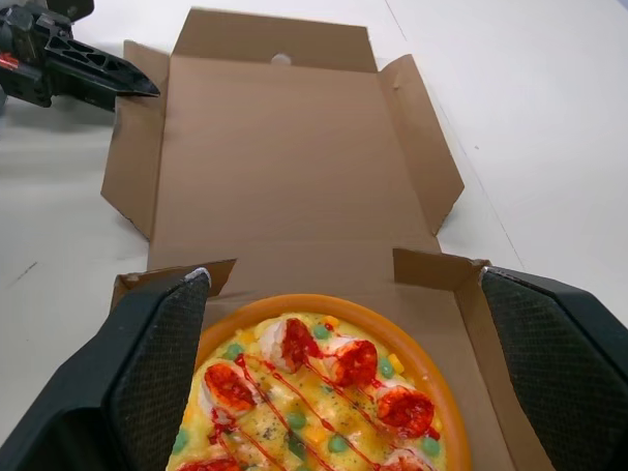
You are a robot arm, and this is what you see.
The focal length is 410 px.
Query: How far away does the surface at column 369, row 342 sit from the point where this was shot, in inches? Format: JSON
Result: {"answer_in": 9.0}
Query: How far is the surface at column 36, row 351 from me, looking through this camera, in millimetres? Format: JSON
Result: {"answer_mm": 233}
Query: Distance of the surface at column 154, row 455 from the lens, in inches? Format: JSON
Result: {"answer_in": 2.7}
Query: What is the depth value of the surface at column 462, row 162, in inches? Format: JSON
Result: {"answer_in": 14.3}
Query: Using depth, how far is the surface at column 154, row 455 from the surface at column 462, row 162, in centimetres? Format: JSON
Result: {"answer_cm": 35.2}
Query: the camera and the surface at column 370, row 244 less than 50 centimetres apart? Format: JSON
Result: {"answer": true}
